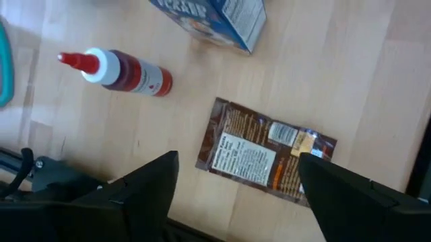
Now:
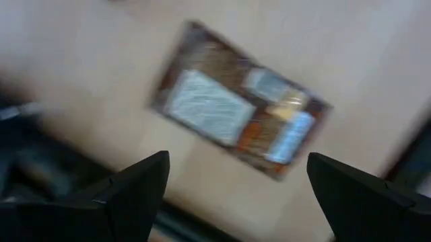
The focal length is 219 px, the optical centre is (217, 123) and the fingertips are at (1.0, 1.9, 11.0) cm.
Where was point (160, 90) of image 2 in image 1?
[204, 152]
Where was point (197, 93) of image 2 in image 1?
[231, 149]
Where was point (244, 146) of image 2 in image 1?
[275, 185]
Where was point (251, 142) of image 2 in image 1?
[280, 180]
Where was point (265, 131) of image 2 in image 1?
[288, 169]
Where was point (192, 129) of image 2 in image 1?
[233, 178]
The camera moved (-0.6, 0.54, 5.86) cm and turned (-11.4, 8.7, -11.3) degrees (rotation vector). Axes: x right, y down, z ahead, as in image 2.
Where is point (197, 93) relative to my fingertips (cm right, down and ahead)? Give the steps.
Same point in image 1: (231, 149)
Lens distortion: small, but there's too little parallax to triangulate reliably
Depth by eye ≈ 18.0 cm
Right of the camera = (x − centre x) × depth / focal length = (197 − 217) × 18.0 / 219 = -1.6 cm
Down from the camera = (y − centre y) × depth / focal length = (93 − 123) × 18.0 / 219 = -2.5 cm
Offset = (right, down, depth) − fingertips = (-1.6, -2.5, 18.0) − (1.0, 1.9, 11.0) = (-2.6, -4.4, 7.0) cm
Between the fingers? no
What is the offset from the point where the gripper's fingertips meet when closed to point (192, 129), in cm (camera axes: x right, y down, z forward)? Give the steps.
Same point in image 1: (233, 178)
Lens distortion: small
Corrected for the turn = (233, 178) rotated by (11.4, -8.7, 11.3) degrees = (193, 132)
Shift in y = 132 − 129 = 3 px, too small to triangulate
Depth by eye ≈ 18.6 cm
Right of the camera = (x − centre x) × depth / focal length = (192 − 217) × 18.6 / 219 = -2.1 cm
Down from the camera = (y − centre y) × depth / focal length = (129 − 123) × 18.6 / 219 = 0.5 cm
Offset = (right, down, depth) − fingertips = (-2.1, 0.5, 18.6) − (1.0, 1.9, 11.0) = (-3.1, -1.4, 7.6) cm
Between the fingers? no
